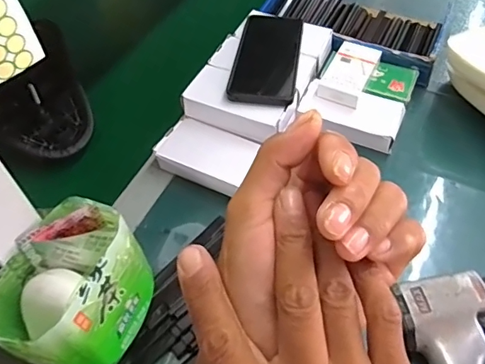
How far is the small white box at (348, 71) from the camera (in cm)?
60.7
